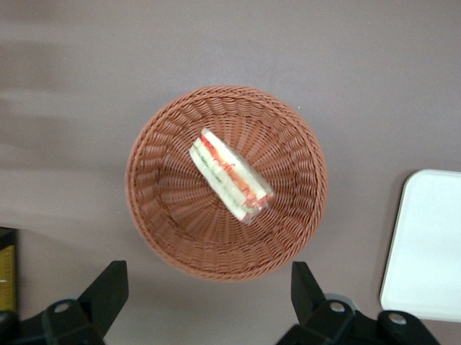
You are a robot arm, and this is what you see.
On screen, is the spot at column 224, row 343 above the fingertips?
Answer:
no
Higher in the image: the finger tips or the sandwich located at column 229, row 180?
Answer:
the sandwich located at column 229, row 180
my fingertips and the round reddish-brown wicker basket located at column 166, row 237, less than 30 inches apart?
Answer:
yes
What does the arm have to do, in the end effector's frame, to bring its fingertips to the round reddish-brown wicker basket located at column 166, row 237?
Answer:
3.6 inches left, then 3.6 inches down, then 10.6 inches forward
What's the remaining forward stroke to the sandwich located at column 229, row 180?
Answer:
approx. 7.6 inches
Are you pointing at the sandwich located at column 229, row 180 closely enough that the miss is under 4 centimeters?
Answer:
yes
